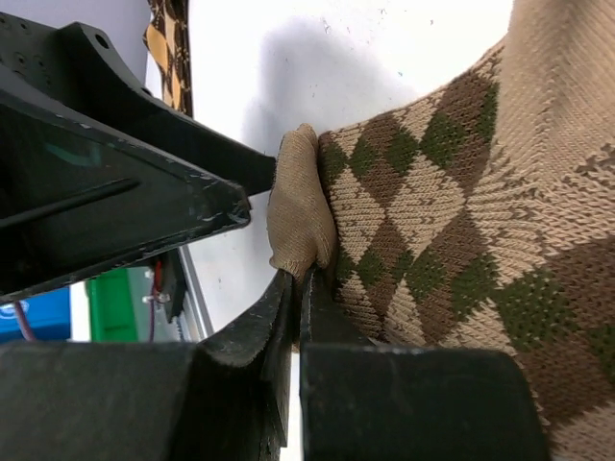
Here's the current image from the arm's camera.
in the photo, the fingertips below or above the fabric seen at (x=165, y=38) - below
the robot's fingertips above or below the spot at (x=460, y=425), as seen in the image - above
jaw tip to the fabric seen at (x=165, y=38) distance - 34.4 centimetres
